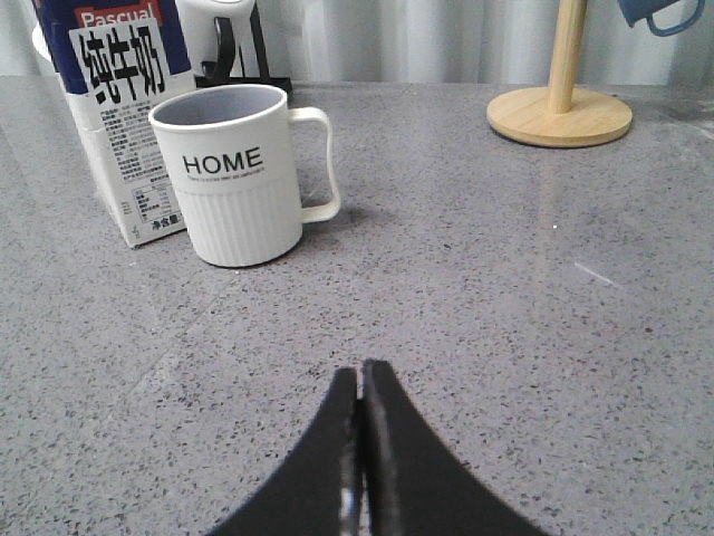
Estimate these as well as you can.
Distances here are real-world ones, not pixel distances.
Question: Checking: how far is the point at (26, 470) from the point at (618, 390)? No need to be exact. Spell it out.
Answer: Twenty-five centimetres.

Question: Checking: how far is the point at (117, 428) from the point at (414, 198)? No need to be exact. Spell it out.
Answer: Twenty-five centimetres.

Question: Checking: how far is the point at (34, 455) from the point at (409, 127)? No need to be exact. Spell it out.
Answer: Forty-two centimetres.

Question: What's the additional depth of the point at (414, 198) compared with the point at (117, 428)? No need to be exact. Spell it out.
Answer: Seventeen centimetres.

